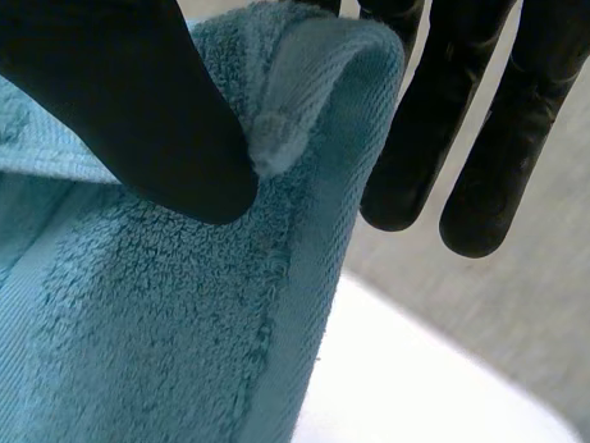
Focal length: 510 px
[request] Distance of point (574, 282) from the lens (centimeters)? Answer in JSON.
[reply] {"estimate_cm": 61.9}
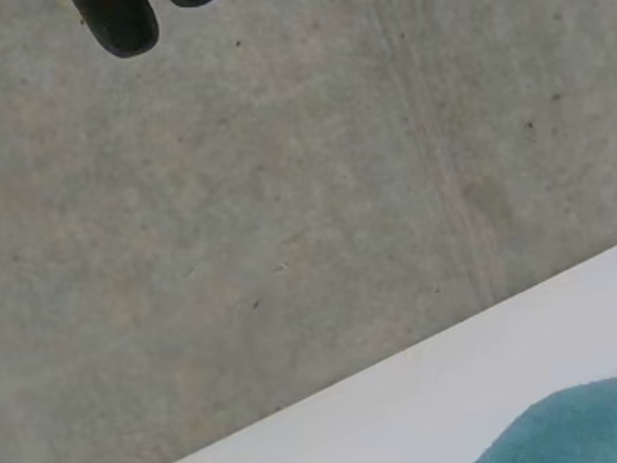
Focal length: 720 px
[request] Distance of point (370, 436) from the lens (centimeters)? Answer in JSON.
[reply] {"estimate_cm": 57.0}
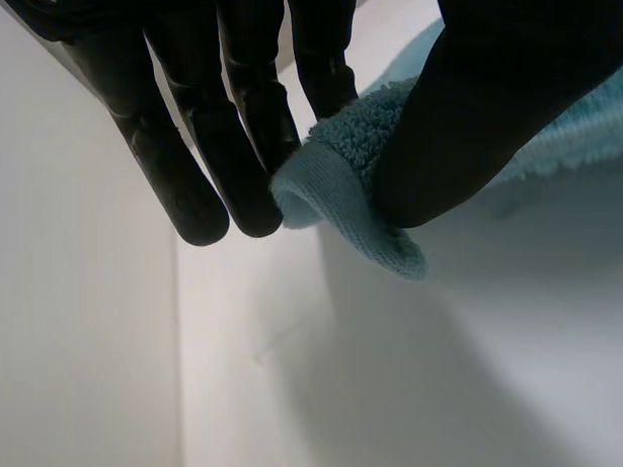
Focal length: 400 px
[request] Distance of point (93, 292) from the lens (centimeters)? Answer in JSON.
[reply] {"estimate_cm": 37.4}
